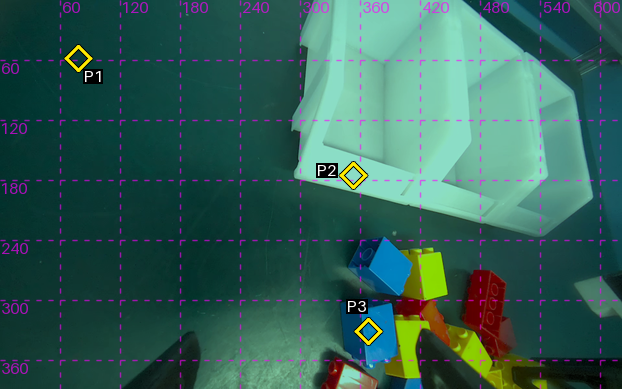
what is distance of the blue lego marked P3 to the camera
That's 16.9 centimetres.
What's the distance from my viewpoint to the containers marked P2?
18.0 centimetres from the camera.
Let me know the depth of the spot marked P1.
Around 14.9 centimetres.
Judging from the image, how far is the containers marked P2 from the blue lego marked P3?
11.5 centimetres or so.
